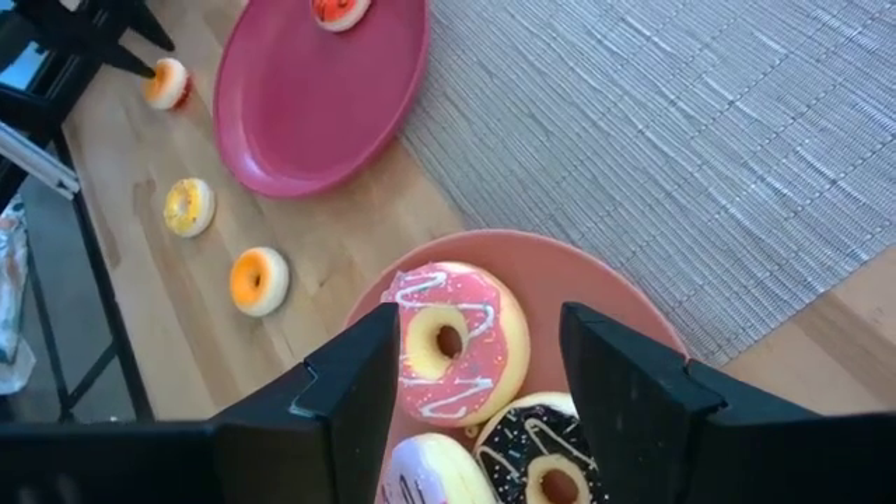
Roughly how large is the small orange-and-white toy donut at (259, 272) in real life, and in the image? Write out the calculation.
Physical span ≈ 4.7 cm
Opposite edges: (259, 248), (259, 315)
Span in pixels = 315 - 248 = 67 px
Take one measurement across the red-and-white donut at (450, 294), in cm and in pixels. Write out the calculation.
Physical span ≈ 7.7 cm
Opposite edges: (446, 262), (472, 424)
Span in pixels = √((472 - 446)² + (424 - 262)²) = 164 px
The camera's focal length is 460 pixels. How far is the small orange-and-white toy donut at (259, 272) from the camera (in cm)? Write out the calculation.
Distance = focal length × physical span / span in pixels = 460 × 4.7 / 67 = 32.3 cm
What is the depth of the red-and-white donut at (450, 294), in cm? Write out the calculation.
Distance = focal length × physical span / span in pixels = 460 × 7.7 / 164 = 21.6 cm
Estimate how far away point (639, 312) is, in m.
0.189
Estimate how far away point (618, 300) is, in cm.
19.5
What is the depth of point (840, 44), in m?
0.196
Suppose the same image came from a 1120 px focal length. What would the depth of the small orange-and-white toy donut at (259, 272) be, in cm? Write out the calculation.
Distance = focal length × physical span / span in pixels = 1120 × 4.7 / 67 = 78.6 cm
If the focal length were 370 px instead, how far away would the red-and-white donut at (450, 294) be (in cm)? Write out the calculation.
Distance = focal length × physical span / span in pixels = 370 × 7.7 / 164 = 17.4 cm
